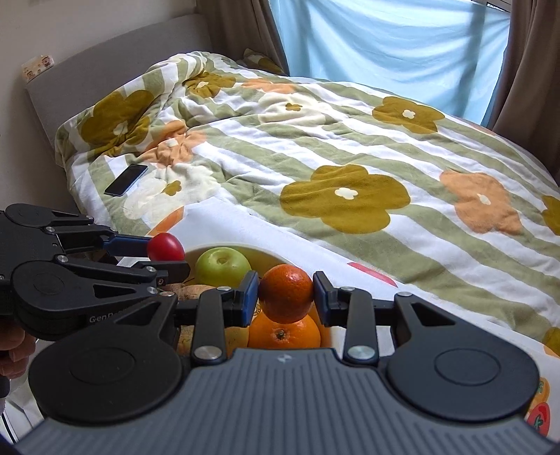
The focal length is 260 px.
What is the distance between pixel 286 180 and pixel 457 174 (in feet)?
1.68

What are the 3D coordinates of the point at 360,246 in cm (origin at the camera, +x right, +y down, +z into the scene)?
(15.0, 6.0, 48.8)

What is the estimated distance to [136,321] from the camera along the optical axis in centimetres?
7.7

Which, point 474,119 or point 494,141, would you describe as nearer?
point 494,141

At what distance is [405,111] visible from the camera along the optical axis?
0.88 metres

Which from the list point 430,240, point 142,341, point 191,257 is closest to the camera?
point 142,341

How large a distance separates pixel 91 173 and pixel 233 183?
0.49 m

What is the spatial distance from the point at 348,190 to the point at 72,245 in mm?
564

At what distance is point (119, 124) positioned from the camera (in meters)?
0.74

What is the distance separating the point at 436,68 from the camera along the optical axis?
1.00 m

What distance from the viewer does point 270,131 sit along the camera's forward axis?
82.8cm

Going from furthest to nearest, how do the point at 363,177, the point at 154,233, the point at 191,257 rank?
1. the point at 363,177
2. the point at 154,233
3. the point at 191,257

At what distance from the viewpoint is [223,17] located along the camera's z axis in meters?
1.22

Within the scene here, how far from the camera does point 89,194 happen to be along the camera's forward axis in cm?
62.9

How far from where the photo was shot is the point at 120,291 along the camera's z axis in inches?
4.60

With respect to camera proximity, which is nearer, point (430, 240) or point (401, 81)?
point (430, 240)

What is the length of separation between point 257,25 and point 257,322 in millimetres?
1585

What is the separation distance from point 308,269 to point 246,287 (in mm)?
154

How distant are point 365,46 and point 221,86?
791 mm

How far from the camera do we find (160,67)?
751 millimetres

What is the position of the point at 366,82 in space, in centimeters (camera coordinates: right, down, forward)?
(45.9, -73.4, 125.4)

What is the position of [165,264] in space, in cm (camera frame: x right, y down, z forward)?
(-8.6, 3.6, 17.4)

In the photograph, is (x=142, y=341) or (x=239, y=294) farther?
(x=239, y=294)
